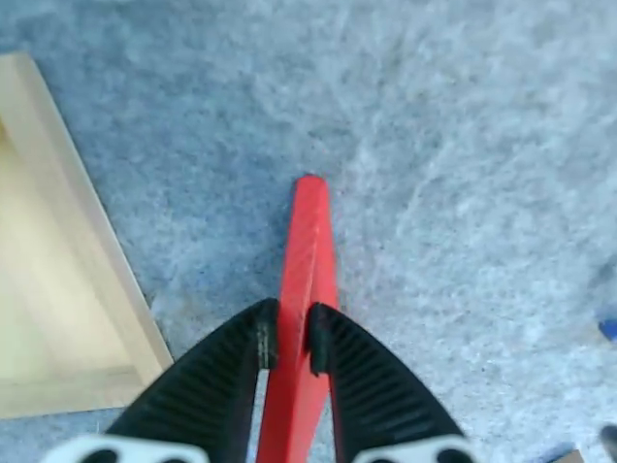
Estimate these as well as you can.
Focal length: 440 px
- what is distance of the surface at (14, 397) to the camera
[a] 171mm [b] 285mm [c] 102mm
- a
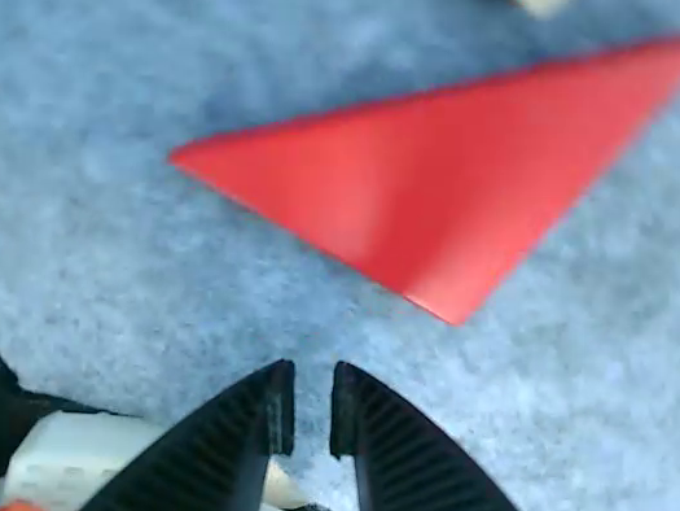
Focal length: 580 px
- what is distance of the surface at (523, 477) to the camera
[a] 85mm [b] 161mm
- b
